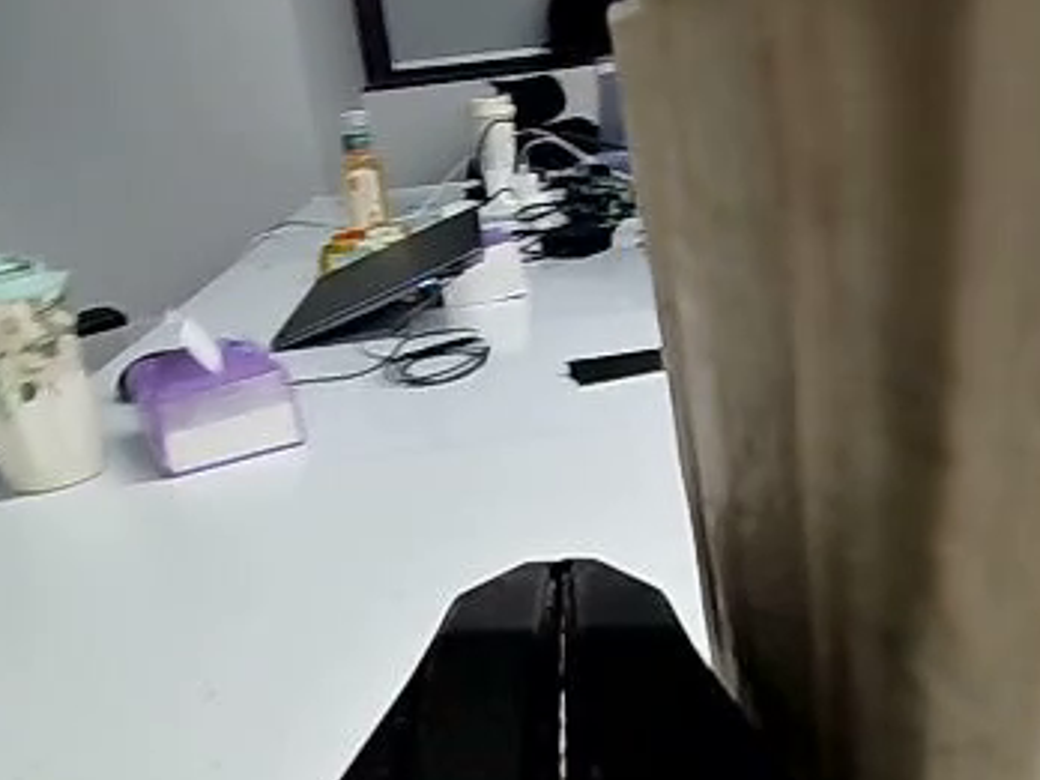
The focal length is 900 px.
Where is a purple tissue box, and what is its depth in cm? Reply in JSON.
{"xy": [204, 419], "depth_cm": 63.0}
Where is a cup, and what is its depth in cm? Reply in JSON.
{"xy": [1, 318], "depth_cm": 57.3}
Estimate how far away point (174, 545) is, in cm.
53.6
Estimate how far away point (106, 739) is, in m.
0.38
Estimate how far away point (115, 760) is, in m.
0.37
